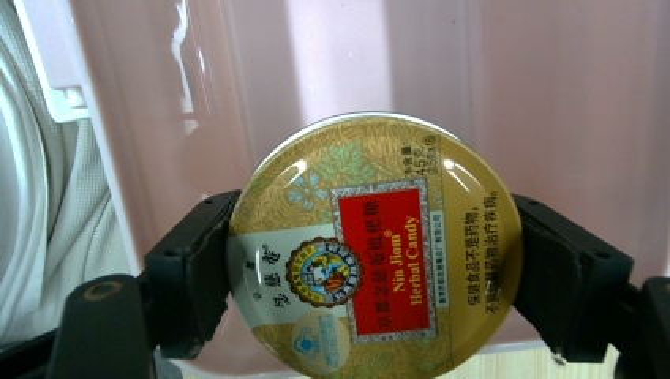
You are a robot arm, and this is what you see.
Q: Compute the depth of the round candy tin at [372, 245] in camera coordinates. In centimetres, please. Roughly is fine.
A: Maybe 7 centimetres.
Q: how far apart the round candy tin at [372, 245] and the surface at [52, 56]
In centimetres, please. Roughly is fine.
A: About 9 centimetres.
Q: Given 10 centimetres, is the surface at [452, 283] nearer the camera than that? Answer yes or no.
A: yes
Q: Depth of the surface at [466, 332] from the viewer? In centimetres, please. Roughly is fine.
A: It's roughly 7 centimetres from the lens.
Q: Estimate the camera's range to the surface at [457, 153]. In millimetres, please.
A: About 65 millimetres.
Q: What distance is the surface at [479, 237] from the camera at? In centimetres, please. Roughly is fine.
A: Looks like 7 centimetres.
